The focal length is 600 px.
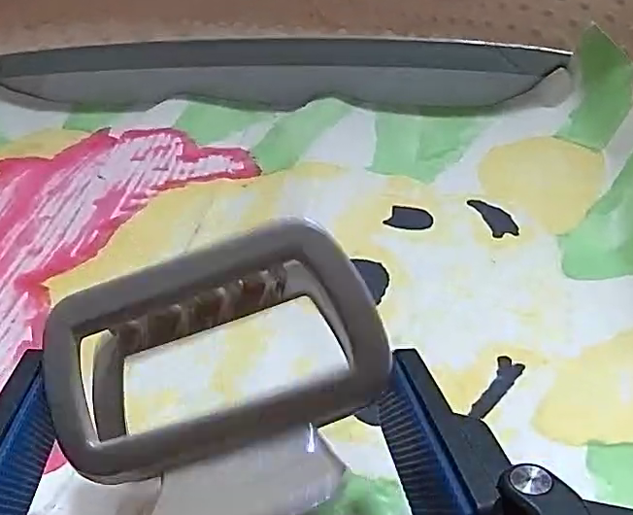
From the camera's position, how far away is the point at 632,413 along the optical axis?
0.450 feet

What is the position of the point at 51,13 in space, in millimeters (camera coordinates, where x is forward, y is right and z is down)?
(564, -282, -265)

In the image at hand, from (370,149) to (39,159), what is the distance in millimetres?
157

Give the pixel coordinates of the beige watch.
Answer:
(211, 350)

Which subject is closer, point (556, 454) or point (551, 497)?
point (551, 497)

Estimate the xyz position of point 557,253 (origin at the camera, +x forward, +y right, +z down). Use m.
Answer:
(0.190, 0.082, 0.000)

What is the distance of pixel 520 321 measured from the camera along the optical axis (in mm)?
171

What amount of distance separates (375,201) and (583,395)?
0.11 metres

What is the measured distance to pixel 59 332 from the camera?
0.11 metres

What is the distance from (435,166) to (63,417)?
180 mm

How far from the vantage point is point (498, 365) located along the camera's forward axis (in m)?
0.16

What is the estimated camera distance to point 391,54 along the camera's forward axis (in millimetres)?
274

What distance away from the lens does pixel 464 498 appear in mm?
78

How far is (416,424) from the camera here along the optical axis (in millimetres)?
98

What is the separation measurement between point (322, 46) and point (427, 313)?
159 millimetres

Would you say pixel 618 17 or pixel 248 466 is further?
pixel 618 17

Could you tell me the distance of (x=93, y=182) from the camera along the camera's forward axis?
24.2 centimetres

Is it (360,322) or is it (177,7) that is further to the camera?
(177,7)
